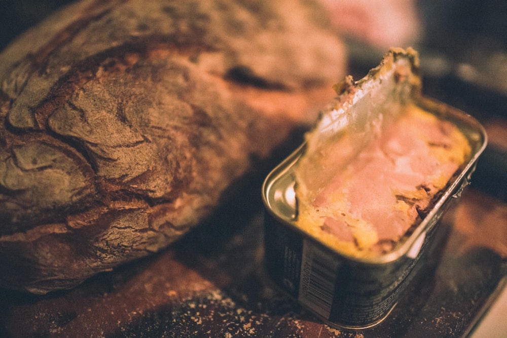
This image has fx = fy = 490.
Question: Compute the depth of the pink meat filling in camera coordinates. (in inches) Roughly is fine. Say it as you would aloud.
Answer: Eight inches

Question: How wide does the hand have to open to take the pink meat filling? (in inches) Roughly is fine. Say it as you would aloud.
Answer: Two inches

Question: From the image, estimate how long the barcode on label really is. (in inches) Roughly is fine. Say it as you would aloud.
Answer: One inch

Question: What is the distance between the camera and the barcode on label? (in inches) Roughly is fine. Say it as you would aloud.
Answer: Eight inches

